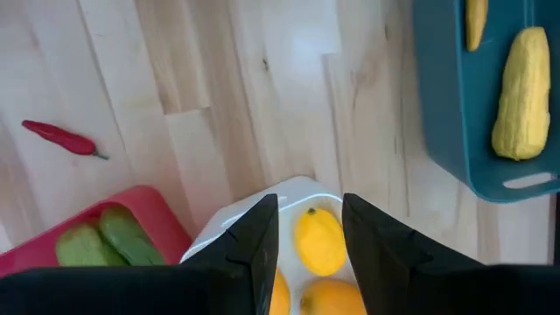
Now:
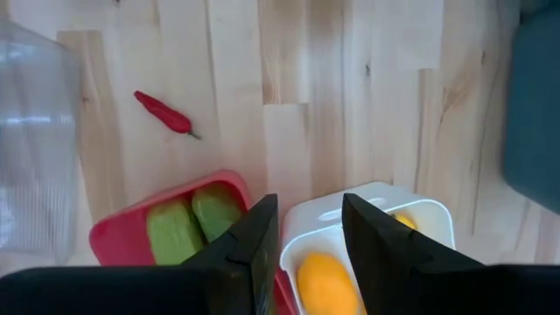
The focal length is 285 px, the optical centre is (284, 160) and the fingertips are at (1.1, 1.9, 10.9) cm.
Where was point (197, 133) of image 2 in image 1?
[104, 153]
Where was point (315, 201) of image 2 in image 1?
[237, 204]
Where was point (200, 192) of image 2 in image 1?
[107, 213]
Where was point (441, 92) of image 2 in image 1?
[348, 76]
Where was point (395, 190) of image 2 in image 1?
[307, 184]
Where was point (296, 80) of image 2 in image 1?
[193, 86]
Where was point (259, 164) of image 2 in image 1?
[174, 176]
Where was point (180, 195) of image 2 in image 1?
[89, 218]
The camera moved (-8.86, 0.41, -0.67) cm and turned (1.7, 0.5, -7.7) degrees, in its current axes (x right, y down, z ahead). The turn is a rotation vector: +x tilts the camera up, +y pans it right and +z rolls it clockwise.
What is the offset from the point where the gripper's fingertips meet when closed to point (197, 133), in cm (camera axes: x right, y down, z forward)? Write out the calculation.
In image 1: (104, 153)
Lens distortion: small
Corrected for the turn = (104, 153) rotated by (-1.7, -0.5, 7.7) degrees = (103, 137)
Parallax in x = 103 - 197 = -94 px
Pixels from centre = 103 - 284 = -181 px
Depth = (focal length * move right - pixels from centre * move ahead) / parallax = (285 * (-8.86) - (-181) * (-0.67)) / (-94) = (-2525.1 - 121.27) / (-94) = -2646.37 / (-94) = 28.2 cm
Right of the camera = (x - centre x) * depth / focal length = (197 - 284) * 28.2 / 285 = -8.6 cm
Down from the camera = (y - centre y) * depth / focal length = (133 - 160) * 28.2 / 285 = -2.7 cm
Offset = (right, down, depth) - fingertips = (-8.6, -2.7, 28.2) - (1.1, 1.9, 10.9) = (-9.7, -4.6, 17.3) cm
Is that point where the fingertips would close? no
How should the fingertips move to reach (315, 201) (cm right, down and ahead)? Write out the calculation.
In image 1: (237, 204)
Lens distortion: small
Corrected for the turn = (237, 204) rotated by (-1.7, -0.5, 7.7) degrees = (228, 206)
Parallax in x = 228 - 315 = -87 px
Pixels from centre = 228 - 284 = -56 px
Depth = (focal length * move right - pixels from centre * move ahead) / parallax = (285 * (-8.86) - (-56) * (-0.67)) / (-87) = (-2525.1 - 37.52) / (-87) = -2562.62 / (-87) = 29.5 cm
Right of the camera = (x - centre x) * depth / focal length = (315 - 284) * 29.5 / 285 = 3.2 cm
Down from the camera = (y - centre y) * depth / focal length = (201 - 160) * 29.5 / 285 = 4.2 cm
Offset = (right, down, depth) - fingertips = (3.2, 4.2, 29.5) - (1.1, 1.9, 10.9) = (2.1, 2.3, 18.6) cm
Is that point where the fingertips would close? no
